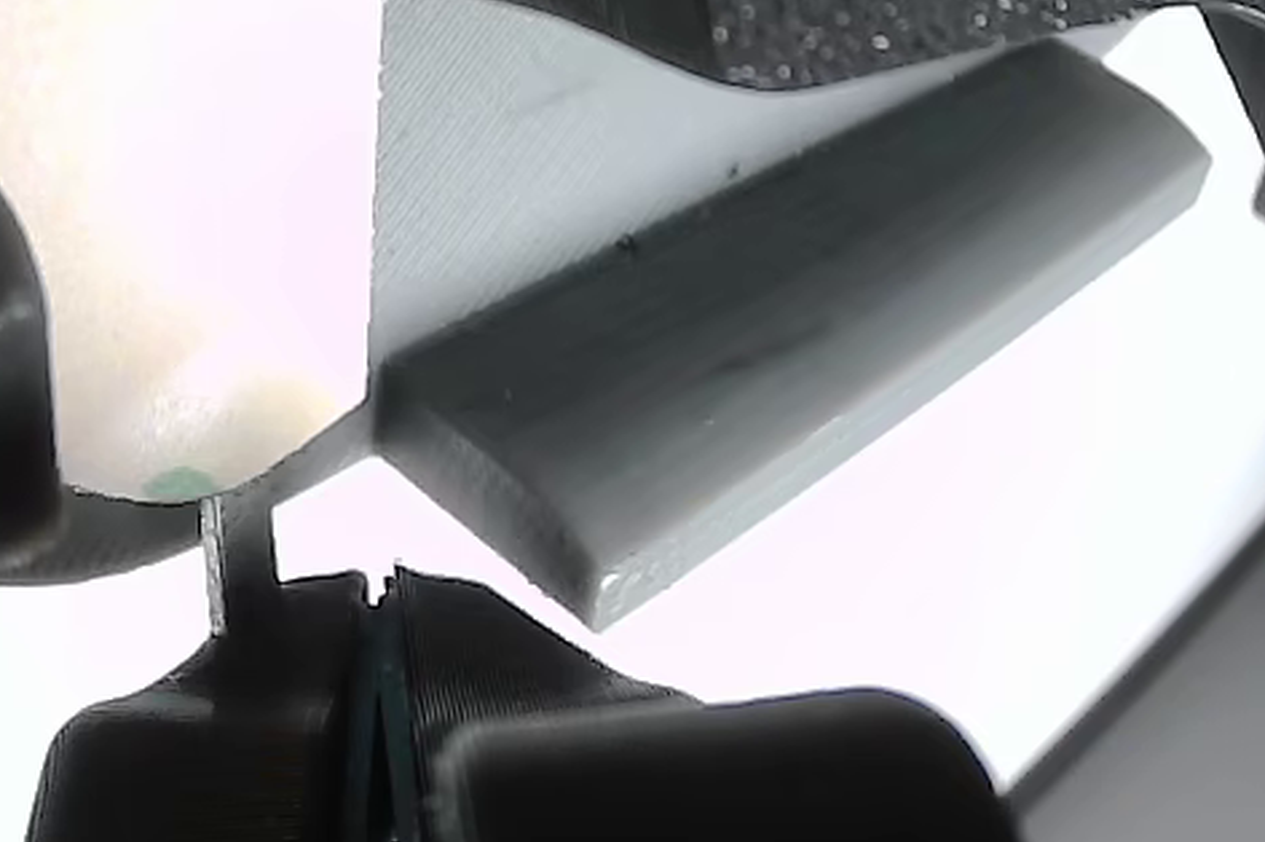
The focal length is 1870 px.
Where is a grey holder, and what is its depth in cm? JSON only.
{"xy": [786, 344], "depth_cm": 13.2}
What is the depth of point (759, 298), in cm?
13.5
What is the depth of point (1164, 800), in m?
0.804
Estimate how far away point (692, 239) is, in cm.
13.9
